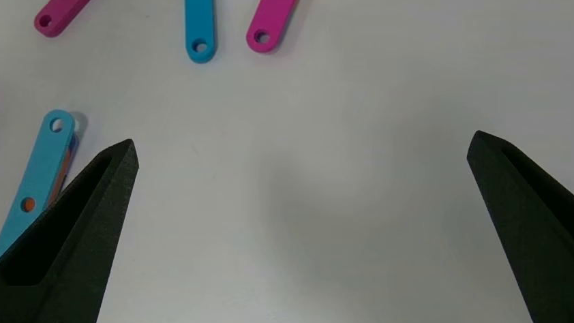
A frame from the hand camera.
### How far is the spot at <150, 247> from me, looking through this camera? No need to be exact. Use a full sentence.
In this image, the depth of the spot at <150, 247> is roughly 251 millimetres.

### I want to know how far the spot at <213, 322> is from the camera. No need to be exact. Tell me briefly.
The depth of the spot at <213, 322> is 237 millimetres.

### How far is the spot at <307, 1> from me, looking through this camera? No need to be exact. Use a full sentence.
The spot at <307, 1> has a depth from the camera of 282 millimetres.

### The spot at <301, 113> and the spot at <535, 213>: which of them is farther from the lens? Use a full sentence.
For the spot at <301, 113> versus the spot at <535, 213>, the deeper object is the spot at <301, 113>.

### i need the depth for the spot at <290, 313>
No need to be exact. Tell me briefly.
The camera depth at the spot at <290, 313> is 235 millimetres.

